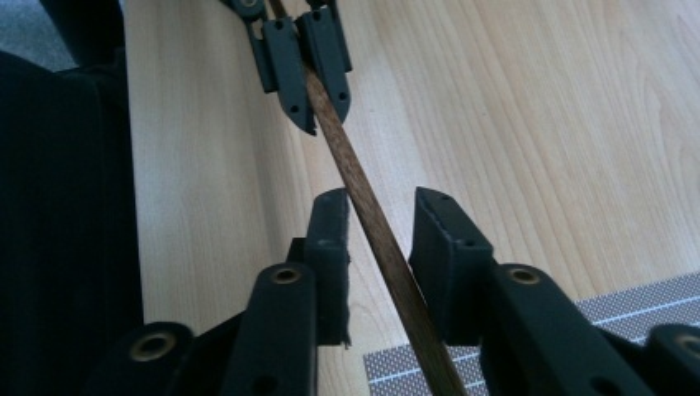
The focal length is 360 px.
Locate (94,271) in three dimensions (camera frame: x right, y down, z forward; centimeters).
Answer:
(-14.1, 4.1, 19.8)

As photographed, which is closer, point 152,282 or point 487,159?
point 152,282

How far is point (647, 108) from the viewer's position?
0.786 feet

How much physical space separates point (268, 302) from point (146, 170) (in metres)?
0.16

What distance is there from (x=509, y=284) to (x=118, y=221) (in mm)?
222

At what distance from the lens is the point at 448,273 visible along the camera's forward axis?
76 millimetres

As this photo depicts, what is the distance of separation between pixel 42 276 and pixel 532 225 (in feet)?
0.87

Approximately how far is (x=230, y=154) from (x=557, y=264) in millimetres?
191

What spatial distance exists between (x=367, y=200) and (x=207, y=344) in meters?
0.05

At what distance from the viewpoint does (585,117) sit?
0.23 m

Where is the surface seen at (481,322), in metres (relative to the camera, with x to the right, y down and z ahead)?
(0.028, 0.027, 0.077)

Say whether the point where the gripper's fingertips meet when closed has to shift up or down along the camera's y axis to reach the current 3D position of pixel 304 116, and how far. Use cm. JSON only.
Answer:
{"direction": "up", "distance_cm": 3.5}

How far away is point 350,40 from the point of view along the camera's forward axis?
0.23m

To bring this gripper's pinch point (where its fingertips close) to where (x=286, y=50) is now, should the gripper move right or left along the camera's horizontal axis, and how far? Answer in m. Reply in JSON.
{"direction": "left", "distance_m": 0.030}

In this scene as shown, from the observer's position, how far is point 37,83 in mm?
232

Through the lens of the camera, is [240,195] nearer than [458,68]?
Yes

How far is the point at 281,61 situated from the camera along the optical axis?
0.12 meters

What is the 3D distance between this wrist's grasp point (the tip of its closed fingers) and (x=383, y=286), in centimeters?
8.2

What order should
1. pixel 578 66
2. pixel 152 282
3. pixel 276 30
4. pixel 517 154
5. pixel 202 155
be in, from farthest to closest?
1. pixel 578 66
2. pixel 517 154
3. pixel 202 155
4. pixel 152 282
5. pixel 276 30

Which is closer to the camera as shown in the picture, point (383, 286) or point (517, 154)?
point (383, 286)

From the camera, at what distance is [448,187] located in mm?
206

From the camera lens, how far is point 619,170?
0.22 metres

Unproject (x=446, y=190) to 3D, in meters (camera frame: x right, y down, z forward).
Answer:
(0.056, -0.004, 0.205)

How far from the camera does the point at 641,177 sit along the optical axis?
0.22 meters

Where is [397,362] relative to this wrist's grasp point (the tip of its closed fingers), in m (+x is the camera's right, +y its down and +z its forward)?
(0.014, 0.074, 0.062)

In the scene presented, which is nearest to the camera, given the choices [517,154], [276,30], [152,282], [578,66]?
[276,30]

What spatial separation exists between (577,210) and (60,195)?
30.0cm
